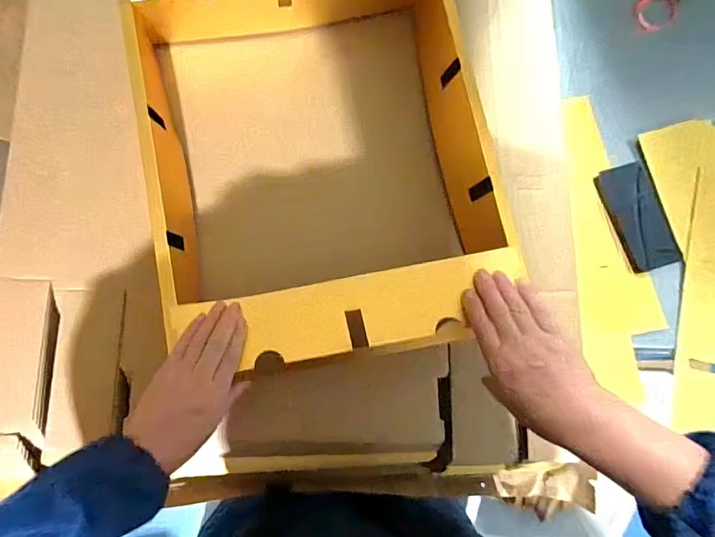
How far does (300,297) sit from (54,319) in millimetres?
296

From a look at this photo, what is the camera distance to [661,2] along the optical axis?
76.4 centimetres

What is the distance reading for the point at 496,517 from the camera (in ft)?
3.80

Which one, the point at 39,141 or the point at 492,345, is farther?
the point at 39,141

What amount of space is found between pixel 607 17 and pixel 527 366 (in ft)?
2.17

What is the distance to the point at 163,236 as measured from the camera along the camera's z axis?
42.2cm

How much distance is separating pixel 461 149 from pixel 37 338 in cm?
53.7

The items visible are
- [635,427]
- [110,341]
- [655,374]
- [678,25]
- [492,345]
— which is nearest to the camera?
[635,427]

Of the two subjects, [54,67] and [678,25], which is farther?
[678,25]

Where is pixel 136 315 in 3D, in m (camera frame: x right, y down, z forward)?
(-0.266, 0.057, 0.481)

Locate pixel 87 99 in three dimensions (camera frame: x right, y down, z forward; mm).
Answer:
(-349, -217, 517)

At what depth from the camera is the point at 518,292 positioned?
43.9 centimetres

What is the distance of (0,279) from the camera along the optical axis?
0.44 m

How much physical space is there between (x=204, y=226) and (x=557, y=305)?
1.485 feet

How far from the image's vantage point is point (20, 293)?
0.45 meters

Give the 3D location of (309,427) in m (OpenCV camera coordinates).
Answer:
(-0.068, 0.214, 0.570)

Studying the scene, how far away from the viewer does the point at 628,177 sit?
728 millimetres

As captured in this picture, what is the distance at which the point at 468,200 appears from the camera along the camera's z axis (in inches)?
20.41

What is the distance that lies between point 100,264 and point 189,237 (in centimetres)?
11.8

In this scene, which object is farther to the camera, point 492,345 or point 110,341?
point 110,341

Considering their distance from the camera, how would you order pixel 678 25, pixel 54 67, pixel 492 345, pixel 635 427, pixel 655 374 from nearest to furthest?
pixel 635 427, pixel 492 345, pixel 54 67, pixel 655 374, pixel 678 25

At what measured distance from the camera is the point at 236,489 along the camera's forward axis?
0.52 m

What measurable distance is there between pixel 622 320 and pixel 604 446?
369mm
